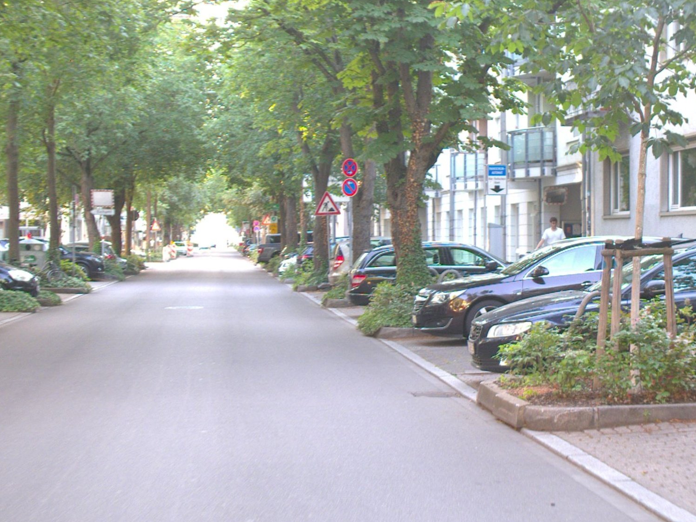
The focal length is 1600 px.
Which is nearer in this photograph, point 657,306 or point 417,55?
point 657,306

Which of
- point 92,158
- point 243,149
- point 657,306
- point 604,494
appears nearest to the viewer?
point 604,494

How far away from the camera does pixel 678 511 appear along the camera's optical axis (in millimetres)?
9393

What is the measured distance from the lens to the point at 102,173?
6569 centimetres

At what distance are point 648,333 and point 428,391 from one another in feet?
13.1

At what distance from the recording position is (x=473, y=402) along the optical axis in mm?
15901

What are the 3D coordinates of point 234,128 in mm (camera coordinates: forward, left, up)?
(61011, 4327, 5040)

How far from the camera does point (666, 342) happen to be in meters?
13.1

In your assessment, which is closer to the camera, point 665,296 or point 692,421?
point 692,421

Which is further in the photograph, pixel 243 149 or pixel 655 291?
pixel 243 149

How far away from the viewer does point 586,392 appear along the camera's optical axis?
45.8 ft

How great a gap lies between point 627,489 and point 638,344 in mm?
3198

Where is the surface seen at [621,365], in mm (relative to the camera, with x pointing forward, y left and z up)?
(13173, -2247, -850)

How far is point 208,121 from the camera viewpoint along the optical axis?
70997 mm

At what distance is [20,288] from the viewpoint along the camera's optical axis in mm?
35622

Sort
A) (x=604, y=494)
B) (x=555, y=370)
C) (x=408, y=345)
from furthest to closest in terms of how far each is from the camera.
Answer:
(x=408, y=345)
(x=555, y=370)
(x=604, y=494)

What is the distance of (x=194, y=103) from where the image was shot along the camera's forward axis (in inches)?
2533

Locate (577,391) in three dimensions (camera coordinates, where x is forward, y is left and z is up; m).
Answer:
(13.35, -1.91, -1.08)

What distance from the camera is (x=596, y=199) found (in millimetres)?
39761

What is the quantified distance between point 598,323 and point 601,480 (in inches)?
191

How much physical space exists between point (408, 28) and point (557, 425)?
1158cm

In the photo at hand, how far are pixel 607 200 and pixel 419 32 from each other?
16.8 meters

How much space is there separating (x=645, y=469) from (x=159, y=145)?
211 feet
